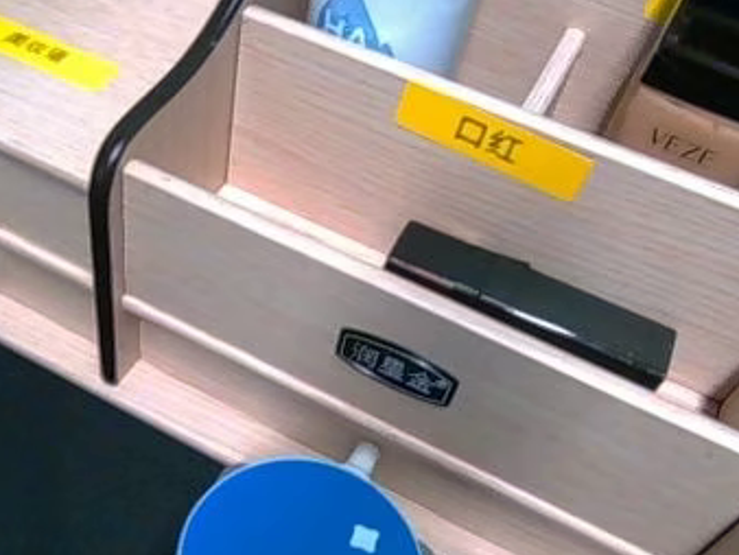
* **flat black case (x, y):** (532,304)
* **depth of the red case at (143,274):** can't see any red case
